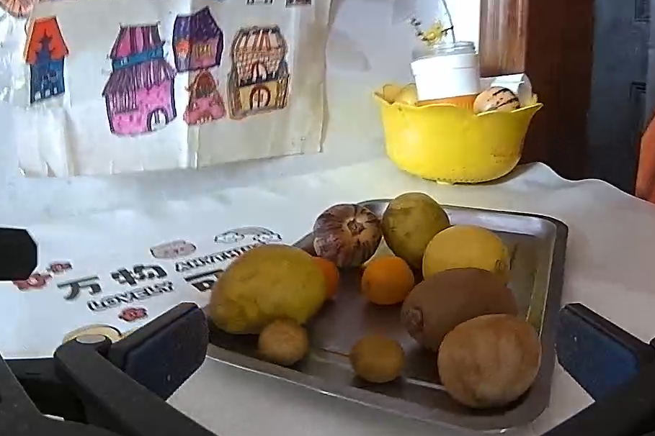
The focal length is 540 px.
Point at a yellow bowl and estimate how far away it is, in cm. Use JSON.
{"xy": [432, 142], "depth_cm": 59.9}
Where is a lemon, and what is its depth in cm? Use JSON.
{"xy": [460, 246], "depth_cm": 32.8}
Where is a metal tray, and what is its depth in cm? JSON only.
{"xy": [537, 239], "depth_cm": 45.7}
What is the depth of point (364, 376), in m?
0.27
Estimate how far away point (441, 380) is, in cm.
24.7
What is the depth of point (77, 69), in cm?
45.1
